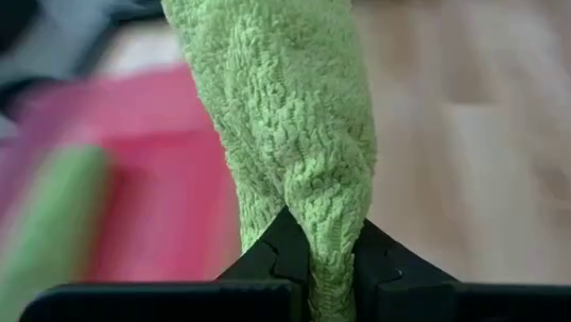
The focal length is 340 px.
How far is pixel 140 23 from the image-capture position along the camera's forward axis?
40.4 cm

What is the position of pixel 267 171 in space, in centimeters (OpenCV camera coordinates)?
(-0.5, 0.3, 8.9)

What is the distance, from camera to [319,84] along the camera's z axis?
8.1 centimetres

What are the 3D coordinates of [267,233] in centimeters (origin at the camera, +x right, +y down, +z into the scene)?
(-0.4, 1.6, 7.9)

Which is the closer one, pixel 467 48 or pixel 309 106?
pixel 309 106

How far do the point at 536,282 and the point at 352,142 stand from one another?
6.07 inches

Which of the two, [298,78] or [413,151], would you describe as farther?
[413,151]

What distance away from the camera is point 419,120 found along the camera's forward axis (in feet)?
0.759

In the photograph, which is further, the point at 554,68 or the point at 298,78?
the point at 554,68

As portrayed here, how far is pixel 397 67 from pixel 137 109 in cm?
22.6

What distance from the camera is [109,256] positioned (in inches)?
9.39

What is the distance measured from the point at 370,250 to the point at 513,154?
7.10 inches

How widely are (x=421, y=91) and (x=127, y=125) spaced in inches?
9.61

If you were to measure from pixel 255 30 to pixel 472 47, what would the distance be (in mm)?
234

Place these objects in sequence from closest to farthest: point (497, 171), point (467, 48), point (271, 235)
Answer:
point (271, 235)
point (497, 171)
point (467, 48)

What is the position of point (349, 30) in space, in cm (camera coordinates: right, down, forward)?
(1.7, -3.5, 9.1)

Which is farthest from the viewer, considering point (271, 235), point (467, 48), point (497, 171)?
point (467, 48)

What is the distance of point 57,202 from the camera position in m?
0.247

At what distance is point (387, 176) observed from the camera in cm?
21.8

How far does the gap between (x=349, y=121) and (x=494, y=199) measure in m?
0.155

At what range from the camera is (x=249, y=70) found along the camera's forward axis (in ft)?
0.278

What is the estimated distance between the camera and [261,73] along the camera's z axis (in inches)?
3.25

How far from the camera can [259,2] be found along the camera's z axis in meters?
0.083
